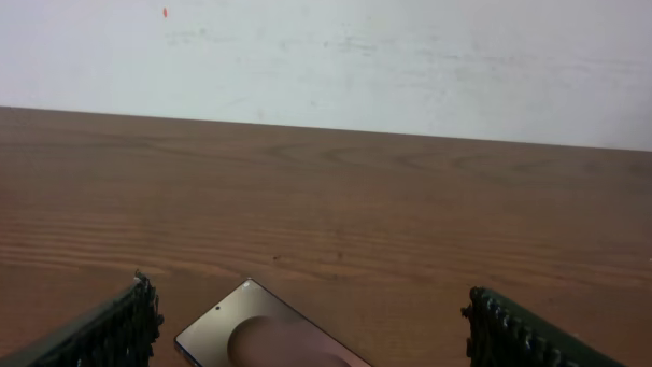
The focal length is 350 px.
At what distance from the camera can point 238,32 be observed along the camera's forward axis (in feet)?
1.76

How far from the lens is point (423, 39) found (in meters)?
0.56

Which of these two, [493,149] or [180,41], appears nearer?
[180,41]

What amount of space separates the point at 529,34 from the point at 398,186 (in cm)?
34.7

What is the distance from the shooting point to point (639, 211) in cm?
48.4

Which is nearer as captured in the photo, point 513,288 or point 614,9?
point 513,288

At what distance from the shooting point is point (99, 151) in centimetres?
47.8

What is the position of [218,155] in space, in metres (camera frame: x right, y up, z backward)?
(-0.154, 0.040, -0.500)

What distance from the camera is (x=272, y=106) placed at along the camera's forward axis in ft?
1.96

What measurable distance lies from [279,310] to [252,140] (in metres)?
0.33

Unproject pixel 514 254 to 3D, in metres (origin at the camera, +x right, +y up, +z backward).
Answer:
(0.204, -0.077, -0.377)

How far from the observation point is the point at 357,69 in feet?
1.88

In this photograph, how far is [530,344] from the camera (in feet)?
0.23

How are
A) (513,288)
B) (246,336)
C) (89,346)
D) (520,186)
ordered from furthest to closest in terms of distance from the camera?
(520,186) → (513,288) → (246,336) → (89,346)

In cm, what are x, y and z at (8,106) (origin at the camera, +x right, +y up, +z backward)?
(-53.1, 12.9, -57.1)

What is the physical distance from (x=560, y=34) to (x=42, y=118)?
2.765ft

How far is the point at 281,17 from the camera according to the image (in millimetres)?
528

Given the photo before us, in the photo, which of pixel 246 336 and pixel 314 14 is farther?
pixel 314 14

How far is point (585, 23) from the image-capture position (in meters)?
0.56

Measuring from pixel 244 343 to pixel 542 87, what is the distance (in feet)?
2.07

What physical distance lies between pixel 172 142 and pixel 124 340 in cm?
48.7

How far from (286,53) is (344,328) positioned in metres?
0.43

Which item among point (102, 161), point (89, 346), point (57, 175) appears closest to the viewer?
point (89, 346)
